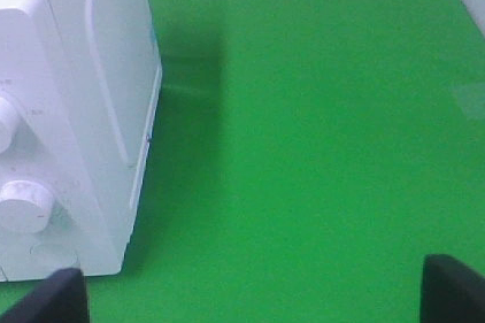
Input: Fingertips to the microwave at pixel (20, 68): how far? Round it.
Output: About 0.26 meters.
